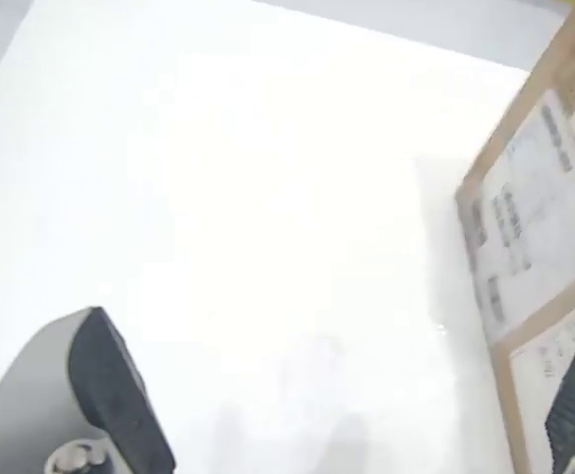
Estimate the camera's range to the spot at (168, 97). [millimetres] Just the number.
334
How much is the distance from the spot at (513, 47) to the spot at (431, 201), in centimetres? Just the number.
184.0
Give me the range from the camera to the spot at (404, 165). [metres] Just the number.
0.337
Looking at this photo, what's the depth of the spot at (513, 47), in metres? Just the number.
1.842
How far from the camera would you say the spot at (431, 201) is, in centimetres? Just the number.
32.1
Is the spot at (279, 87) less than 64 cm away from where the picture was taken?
yes
